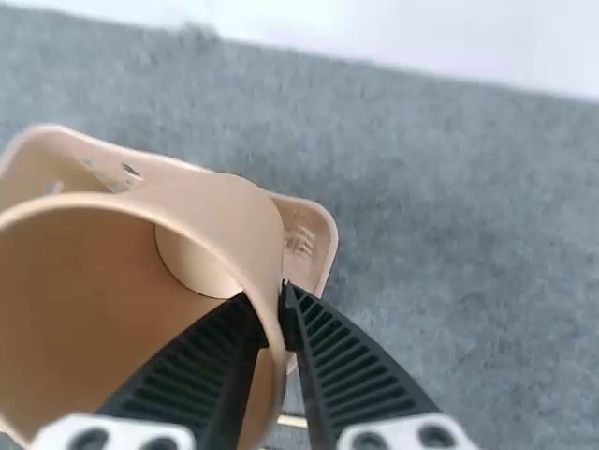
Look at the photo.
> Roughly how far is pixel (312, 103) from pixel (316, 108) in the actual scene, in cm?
0.7 centimetres
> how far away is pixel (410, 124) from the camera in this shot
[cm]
37.5 centimetres
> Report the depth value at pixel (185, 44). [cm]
40.1 centimetres
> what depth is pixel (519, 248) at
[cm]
33.8 centimetres
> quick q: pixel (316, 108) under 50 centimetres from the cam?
yes
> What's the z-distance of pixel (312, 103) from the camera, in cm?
38.1 centimetres
